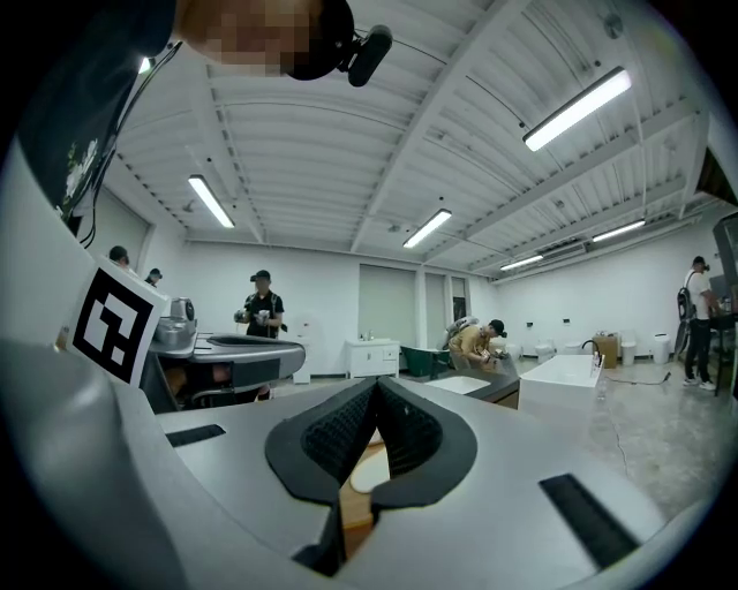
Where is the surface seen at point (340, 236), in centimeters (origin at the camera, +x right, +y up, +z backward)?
(-73.9, 116.7, -336.4)

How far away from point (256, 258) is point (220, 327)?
1.53 m

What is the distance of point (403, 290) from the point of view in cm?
421.2

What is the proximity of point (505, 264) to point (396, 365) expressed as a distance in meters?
3.85

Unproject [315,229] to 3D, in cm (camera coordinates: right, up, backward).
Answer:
(-117.4, 122.9, -307.9)

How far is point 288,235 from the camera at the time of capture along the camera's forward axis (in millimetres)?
3231

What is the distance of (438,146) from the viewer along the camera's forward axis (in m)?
1.39

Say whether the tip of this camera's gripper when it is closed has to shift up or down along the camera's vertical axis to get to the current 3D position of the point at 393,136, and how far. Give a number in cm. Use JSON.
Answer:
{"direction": "up", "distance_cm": 156.5}

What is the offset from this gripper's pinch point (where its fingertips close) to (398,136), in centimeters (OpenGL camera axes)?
(20.5, 156.8, -121.7)

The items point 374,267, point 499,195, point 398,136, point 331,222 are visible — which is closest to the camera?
point 398,136

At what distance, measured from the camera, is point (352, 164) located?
1667 mm

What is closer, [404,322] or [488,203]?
[488,203]

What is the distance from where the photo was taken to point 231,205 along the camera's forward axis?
2.12 metres

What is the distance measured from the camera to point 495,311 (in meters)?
4.82

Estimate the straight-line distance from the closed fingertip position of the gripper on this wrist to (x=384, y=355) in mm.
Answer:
3312

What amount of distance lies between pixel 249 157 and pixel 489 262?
5134 millimetres

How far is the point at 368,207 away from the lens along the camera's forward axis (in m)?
2.34

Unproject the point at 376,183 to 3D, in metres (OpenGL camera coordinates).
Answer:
(-0.015, 1.397, -1.977)

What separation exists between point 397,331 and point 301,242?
2.85 metres

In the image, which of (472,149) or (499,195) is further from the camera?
(499,195)

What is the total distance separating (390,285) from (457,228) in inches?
75.81

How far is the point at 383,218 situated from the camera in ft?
8.70

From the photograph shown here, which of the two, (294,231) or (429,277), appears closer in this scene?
(294,231)

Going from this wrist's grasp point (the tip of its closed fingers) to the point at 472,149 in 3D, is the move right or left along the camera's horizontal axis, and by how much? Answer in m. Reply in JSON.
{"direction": "right", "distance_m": 0.975}

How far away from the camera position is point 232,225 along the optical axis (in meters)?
2.09

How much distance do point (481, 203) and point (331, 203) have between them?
2.21m

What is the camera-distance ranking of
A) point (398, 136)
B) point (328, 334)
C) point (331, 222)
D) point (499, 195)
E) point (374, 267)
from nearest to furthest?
1. point (398, 136)
2. point (499, 195)
3. point (331, 222)
4. point (328, 334)
5. point (374, 267)
